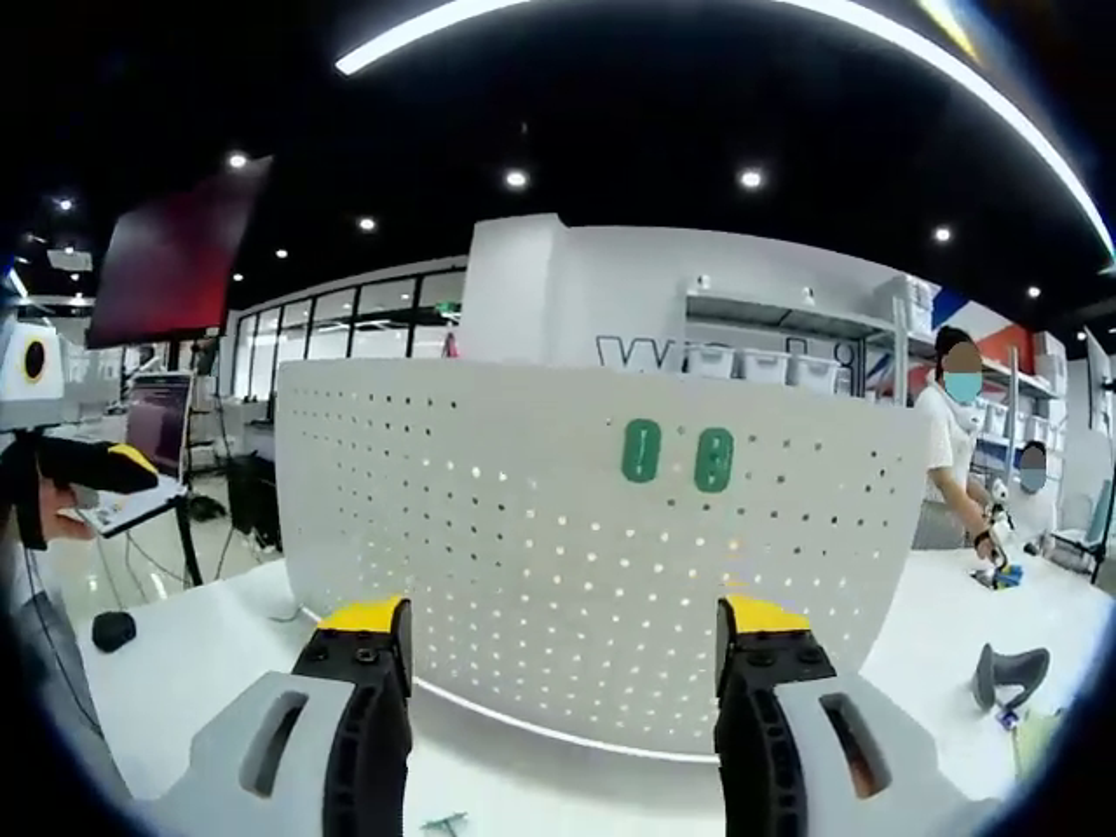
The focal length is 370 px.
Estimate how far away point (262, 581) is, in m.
0.44
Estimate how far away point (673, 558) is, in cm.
24.9
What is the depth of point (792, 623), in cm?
7.8
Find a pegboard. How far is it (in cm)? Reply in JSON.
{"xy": [523, 543], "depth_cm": 28.4}
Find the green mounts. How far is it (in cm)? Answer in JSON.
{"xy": [642, 450], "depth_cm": 25.2}
